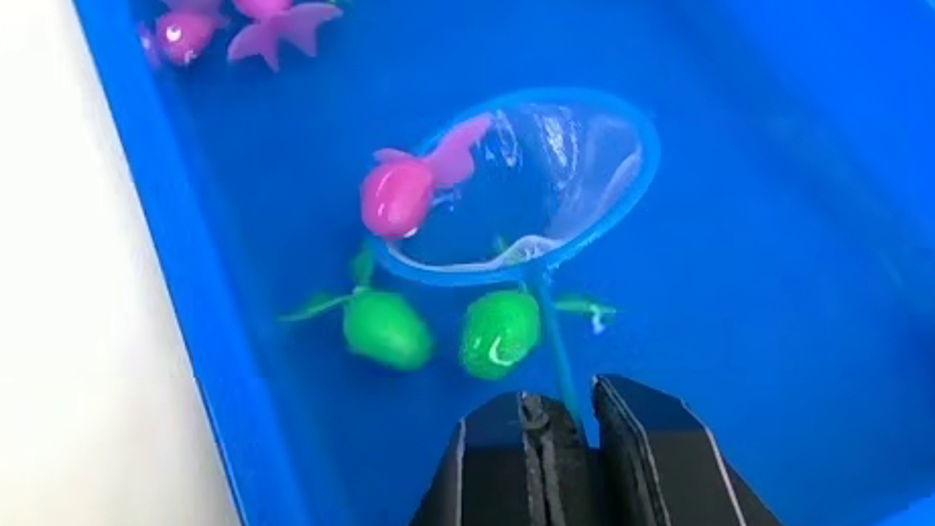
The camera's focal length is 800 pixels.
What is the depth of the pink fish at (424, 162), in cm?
21.4
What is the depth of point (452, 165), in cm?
21.0
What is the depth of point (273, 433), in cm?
14.2
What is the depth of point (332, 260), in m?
0.219
